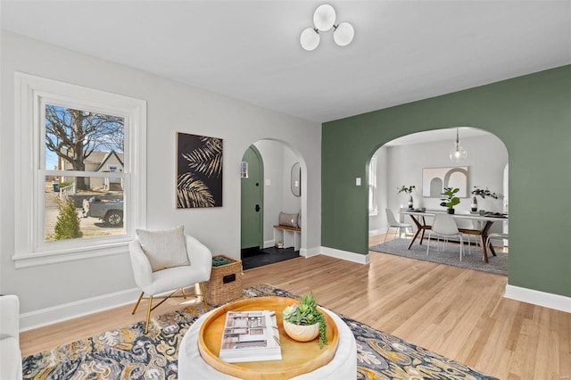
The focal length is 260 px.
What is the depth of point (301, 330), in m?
1.406
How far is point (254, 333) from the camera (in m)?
1.399
